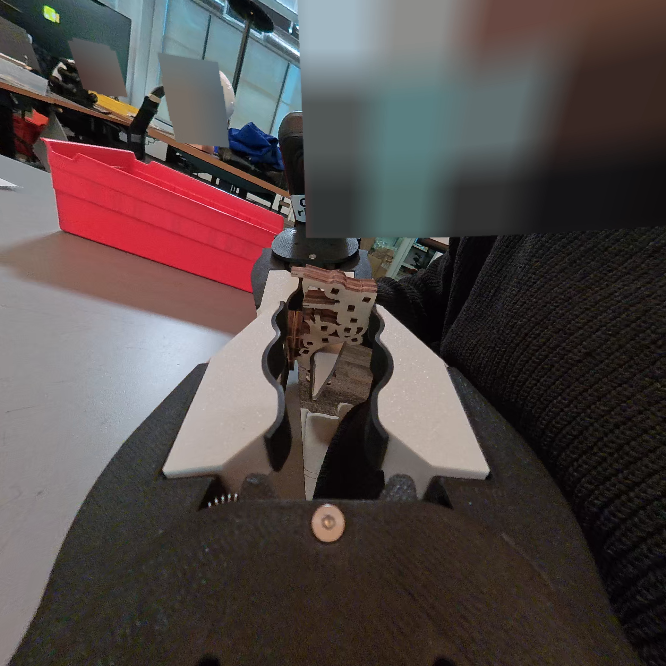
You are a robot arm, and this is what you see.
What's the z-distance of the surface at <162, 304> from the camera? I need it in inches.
~12.5 in

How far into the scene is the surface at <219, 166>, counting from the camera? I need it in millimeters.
~1425 mm

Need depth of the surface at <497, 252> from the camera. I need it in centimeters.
~25.7 cm

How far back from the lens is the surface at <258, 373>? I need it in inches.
~3.5 in

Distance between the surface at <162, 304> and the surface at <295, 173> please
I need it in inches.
~8.6 in

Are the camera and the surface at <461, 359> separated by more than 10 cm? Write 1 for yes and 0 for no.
1

